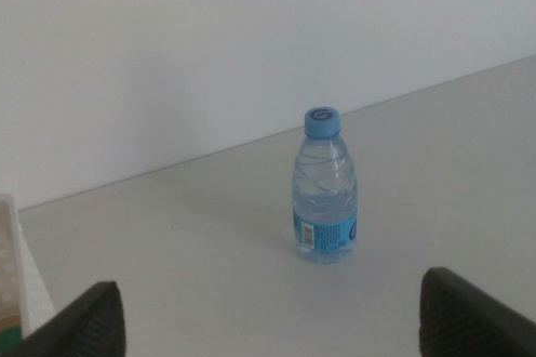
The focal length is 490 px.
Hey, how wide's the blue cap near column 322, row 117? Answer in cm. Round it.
~3 centimeters
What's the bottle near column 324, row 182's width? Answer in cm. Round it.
~6 centimeters
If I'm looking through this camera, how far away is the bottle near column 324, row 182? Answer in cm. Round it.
~45 centimeters
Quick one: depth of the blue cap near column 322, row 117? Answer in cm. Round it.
~43 centimeters
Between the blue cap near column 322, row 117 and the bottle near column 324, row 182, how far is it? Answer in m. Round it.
~0.06 meters
